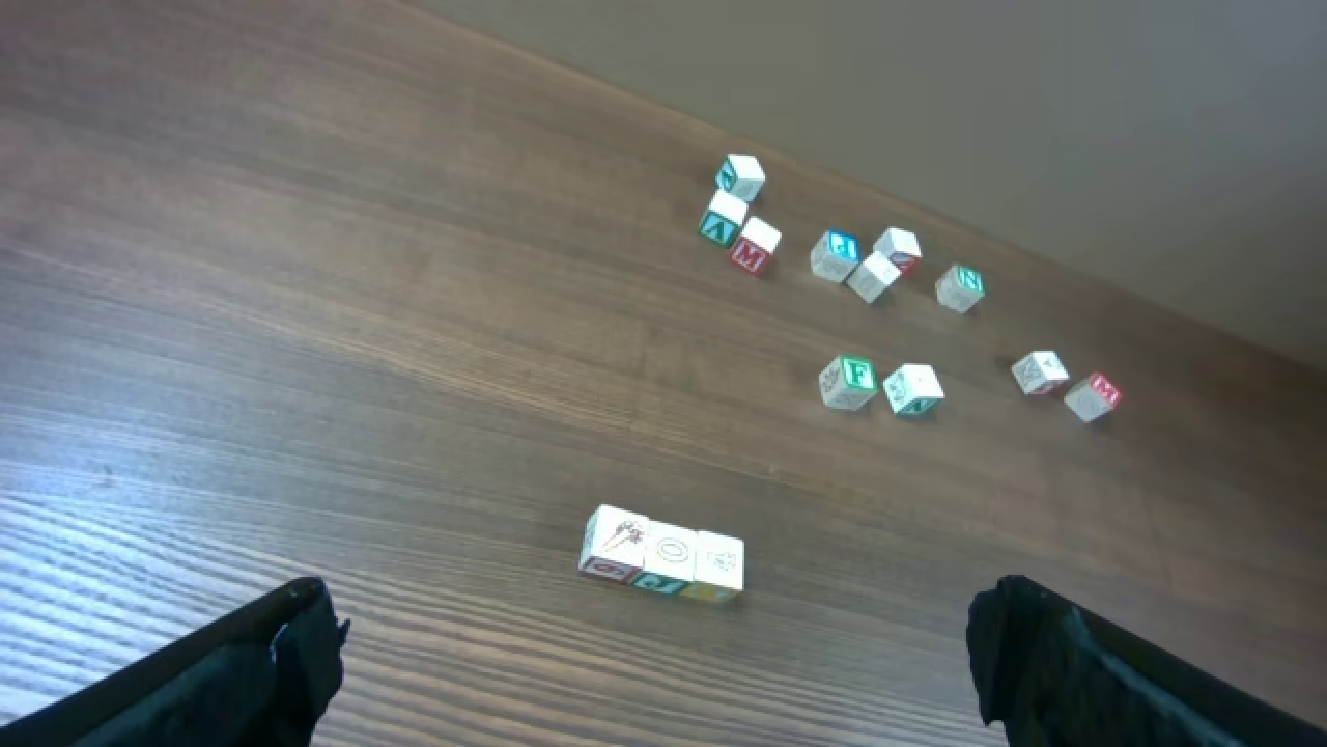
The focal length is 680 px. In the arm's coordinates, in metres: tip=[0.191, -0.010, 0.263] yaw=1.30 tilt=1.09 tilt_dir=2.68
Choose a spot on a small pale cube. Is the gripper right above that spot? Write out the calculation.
Small pale cube: pixel (614, 528)
Going straight down, the gripper lands: below the picture
Error right in the picture: about 0.063 m
Error up in the picture: about 0.114 m
Picture right, in the arm's axes = (cos(yaw), sin(yaw)) = (cos(1.30), sin(1.30)) = (0.267, 0.964)
Picture up, in the arm's axes = (-sin(yaw), cos(yaw)) = (-0.964, 0.267)
Move = error right * picture right + error up * picture up = 0.063 * (0.267, 0.964) + 0.114 * (-0.964, 0.267) = (-0.093, 0.091) m
New position = tip + move = (0.191, -0.010) + (-0.093, 0.091) = (0.098, 0.081) m
Distance to move = sqrt((-0.093)^2 + 0.091^2) = 0.130 m
Lined up (within 0.02 m)? 0.130 >= 0.02, so no
